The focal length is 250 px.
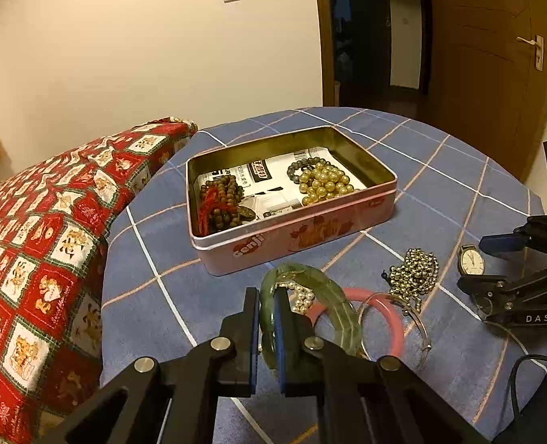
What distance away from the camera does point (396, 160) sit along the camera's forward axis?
0.33m

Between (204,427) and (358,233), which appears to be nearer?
(204,427)

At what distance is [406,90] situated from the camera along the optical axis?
2.52m

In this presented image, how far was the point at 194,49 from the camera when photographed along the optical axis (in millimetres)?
1102

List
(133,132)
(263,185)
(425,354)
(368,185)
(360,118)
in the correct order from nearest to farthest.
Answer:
(425,354) < (368,185) < (263,185) < (360,118) < (133,132)

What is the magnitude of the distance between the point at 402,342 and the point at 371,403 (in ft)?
0.38

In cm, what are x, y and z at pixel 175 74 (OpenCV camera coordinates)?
(-57.1, -89.0, 120.3)

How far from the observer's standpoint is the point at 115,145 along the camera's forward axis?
19.13 inches

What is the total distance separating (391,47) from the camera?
2169mm

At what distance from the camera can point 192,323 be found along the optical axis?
17.4cm

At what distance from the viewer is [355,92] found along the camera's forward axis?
8.788 feet

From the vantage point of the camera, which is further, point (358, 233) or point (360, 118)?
point (360, 118)

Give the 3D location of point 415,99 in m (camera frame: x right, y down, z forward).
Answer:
(1.876, -1.618, 2.573)

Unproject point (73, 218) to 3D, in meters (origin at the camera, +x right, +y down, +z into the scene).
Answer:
(-0.323, -0.009, 0.306)

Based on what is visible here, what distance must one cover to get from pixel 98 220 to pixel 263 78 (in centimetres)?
125.7

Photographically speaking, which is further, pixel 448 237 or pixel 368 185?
pixel 368 185

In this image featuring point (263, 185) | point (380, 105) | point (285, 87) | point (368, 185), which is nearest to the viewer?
point (368, 185)

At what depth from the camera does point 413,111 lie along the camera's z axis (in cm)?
260.7

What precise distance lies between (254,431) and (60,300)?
0.28m

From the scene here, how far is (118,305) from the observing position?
0.18 metres

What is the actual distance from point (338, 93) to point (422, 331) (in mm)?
2222

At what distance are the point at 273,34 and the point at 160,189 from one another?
1.22 m

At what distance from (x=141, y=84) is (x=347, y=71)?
2.35m
